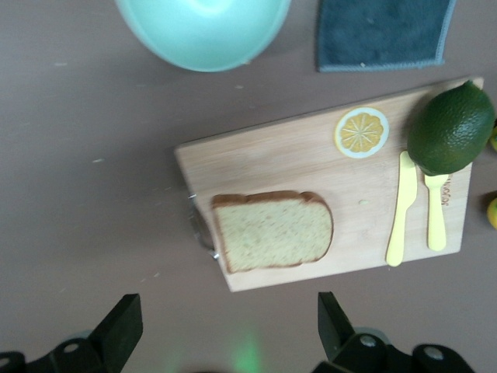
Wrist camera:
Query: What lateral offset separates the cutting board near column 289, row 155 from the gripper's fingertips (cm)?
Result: right by 5.7
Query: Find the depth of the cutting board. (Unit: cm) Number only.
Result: 34.4
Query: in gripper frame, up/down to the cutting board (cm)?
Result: up by 7.6
